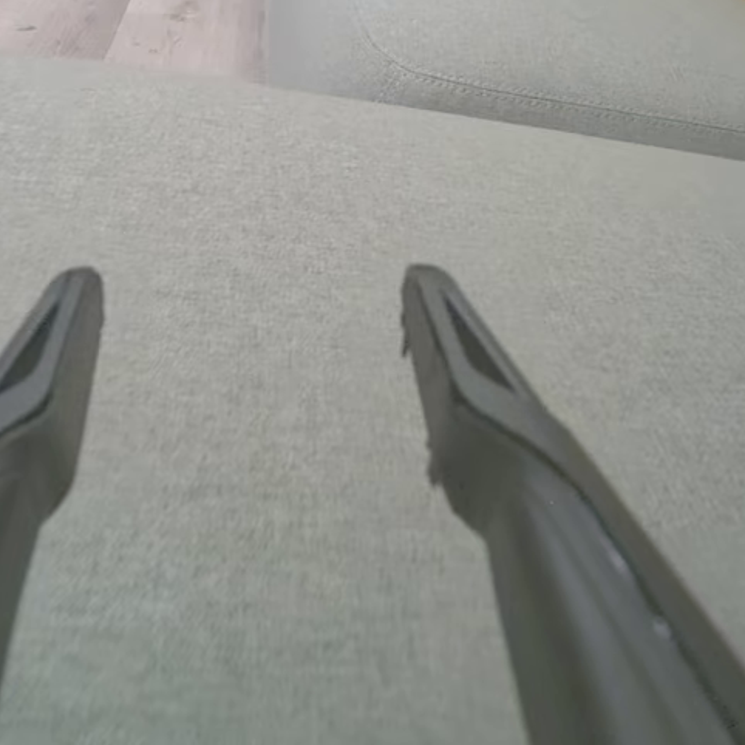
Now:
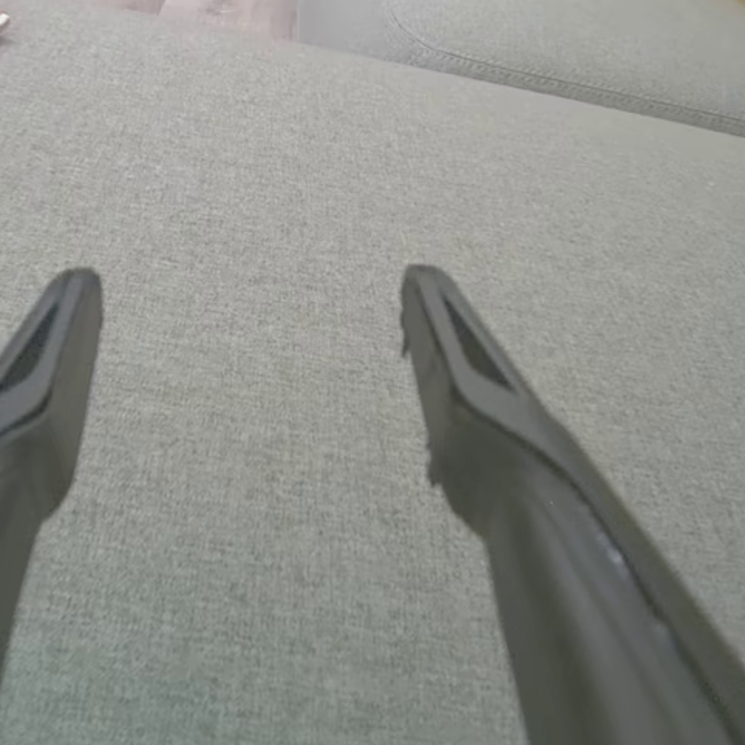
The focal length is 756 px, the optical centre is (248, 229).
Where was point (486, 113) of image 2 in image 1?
[480, 175]
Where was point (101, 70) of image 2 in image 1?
[7, 159]
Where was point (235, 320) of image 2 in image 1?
[163, 569]
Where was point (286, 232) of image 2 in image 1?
[236, 400]
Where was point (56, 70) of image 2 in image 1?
out of view
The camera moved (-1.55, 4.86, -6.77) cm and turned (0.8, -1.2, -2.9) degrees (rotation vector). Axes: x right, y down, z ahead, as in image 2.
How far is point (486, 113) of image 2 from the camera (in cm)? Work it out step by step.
Same point in image 1: (480, 175)
Lens distortion: small
Without the rotation = (480, 175) rotated by (-0.8, 1.2, 2.9) degrees = (499, 198)
Disparity in y = 198 − 113 = 85 px
Pixels from centre = 198 − 229 = -31 px
Depth = (focal length × move down − pixels from centre × move ahead) / disparity = (756 × 4.86 − (-31) × (-6.77)) / 85 = (3674.16 − 209.87) / 85 = 3464.29 / 85 = 40.8 cm
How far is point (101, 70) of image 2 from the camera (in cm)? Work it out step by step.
Same point in image 1: (7, 159)
Lens distortion: small
Without the rotation = (7, 159) rotated by (-0.8, 1.2, 2.9) degrees = (28, 158)
Disparity in y = 158 − 70 = 88 px
Pixels from centre = 158 − 229 = -71 px
Depth = (focal length × move down − pixels from centre × move ahead) / disparity = (756 × 4.86 − (-71) × (-6.77)) / 88 = (3674.16 − 480.67) / 88 = 3193.49 / 88 = 36.3 cm
